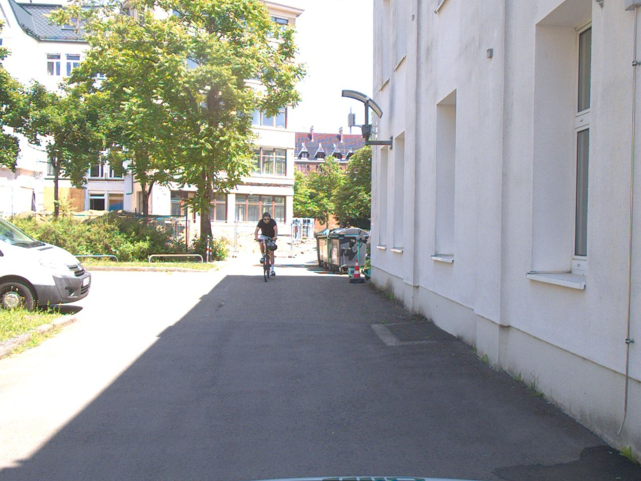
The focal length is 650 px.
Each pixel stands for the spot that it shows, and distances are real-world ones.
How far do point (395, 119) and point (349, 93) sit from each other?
1182 millimetres

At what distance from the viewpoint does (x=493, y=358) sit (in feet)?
23.0

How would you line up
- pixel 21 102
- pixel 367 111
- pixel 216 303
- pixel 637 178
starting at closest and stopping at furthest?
pixel 637 178
pixel 216 303
pixel 367 111
pixel 21 102

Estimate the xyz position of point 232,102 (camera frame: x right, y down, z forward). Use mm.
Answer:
(-3624, -5403, 26615)

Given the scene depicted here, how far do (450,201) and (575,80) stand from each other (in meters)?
4.03

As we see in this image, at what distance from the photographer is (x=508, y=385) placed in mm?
6220

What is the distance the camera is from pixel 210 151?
2868cm

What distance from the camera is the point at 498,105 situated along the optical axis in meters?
6.81

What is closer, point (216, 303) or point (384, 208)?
point (216, 303)

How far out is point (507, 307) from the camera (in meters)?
6.68

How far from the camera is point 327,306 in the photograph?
40.7 ft

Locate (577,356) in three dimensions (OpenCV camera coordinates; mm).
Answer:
(2090, 895, 5211)

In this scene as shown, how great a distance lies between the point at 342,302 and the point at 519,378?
22.6ft

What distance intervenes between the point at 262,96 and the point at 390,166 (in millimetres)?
13462

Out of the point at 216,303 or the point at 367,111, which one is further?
the point at 367,111

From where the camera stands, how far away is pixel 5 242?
1068cm

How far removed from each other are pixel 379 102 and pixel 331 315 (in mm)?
6826

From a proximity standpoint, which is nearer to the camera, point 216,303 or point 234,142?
point 216,303

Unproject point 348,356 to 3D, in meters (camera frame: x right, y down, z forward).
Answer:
(0.34, 1.32, 7.68)

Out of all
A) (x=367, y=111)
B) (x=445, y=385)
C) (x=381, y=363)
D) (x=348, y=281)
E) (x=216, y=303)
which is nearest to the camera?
(x=445, y=385)

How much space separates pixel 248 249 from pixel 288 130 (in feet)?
59.7

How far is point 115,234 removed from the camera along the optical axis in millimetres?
26797

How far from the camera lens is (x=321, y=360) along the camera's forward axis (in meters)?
7.52
